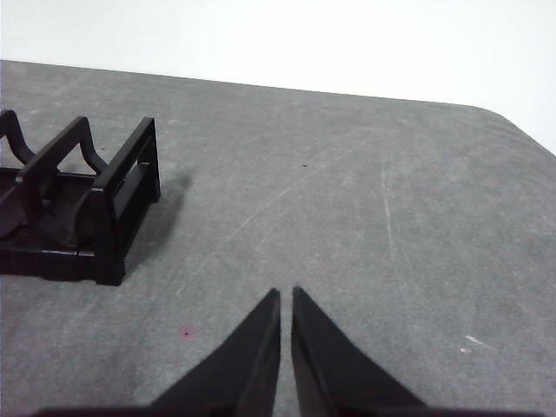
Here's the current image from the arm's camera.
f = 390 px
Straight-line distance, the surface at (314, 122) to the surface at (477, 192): 24 cm.
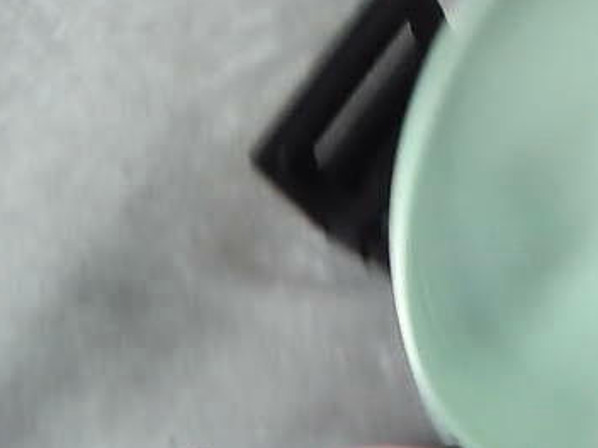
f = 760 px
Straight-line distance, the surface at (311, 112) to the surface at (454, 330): 14 cm.
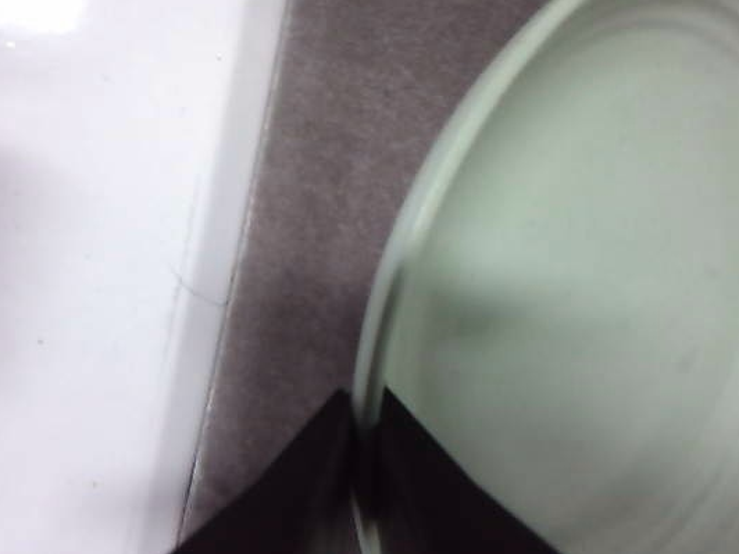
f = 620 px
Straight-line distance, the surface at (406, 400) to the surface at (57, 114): 14 cm.
